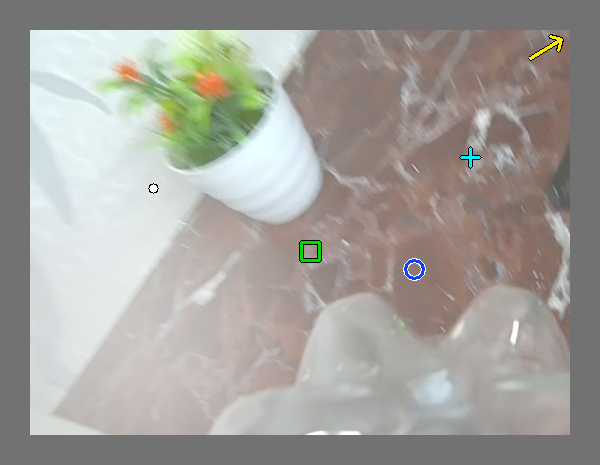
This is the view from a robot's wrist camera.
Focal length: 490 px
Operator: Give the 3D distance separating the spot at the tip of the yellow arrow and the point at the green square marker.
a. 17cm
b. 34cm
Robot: b
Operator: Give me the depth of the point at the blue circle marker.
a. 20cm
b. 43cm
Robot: b
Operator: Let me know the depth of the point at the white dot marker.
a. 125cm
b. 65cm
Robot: b
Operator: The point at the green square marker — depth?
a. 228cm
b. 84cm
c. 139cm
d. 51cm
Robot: d
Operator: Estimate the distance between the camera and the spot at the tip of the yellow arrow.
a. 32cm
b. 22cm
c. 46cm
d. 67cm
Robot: c
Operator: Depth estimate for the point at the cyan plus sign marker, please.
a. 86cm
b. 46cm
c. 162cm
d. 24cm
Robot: b
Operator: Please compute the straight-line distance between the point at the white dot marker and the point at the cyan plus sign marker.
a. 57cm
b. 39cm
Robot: b
